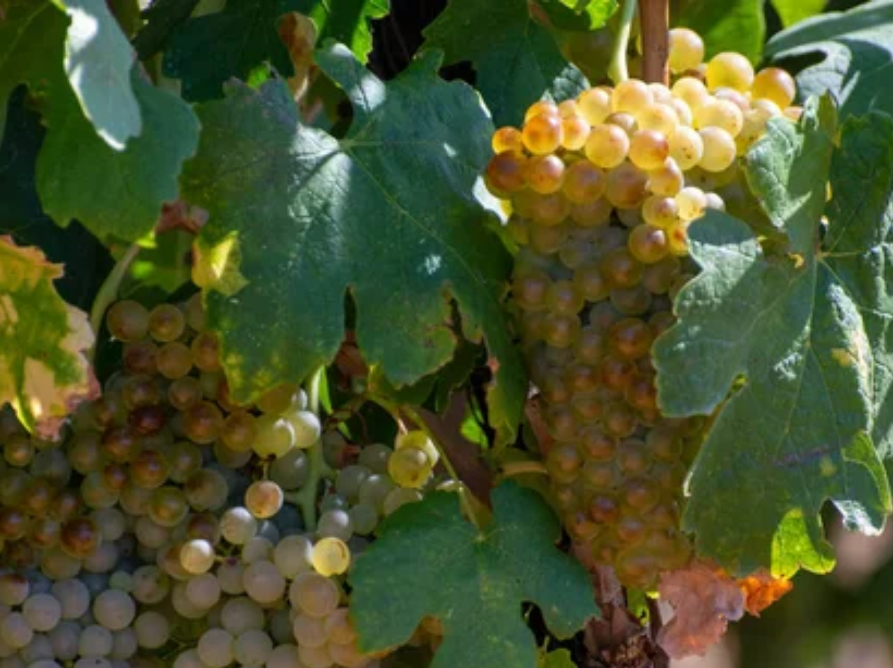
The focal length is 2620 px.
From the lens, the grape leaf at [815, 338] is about 91 centimetres away.
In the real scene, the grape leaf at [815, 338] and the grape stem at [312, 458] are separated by 18 centimetres, point to point.
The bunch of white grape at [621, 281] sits 90 centimetres from the camera.
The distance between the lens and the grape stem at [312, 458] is 93 centimetres.
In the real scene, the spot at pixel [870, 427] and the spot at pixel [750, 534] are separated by 6 centimetres, point to point.
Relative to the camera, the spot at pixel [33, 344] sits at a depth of 87 centimetres.
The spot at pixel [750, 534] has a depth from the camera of 89 centimetres.
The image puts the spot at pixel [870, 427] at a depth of 91 centimetres.
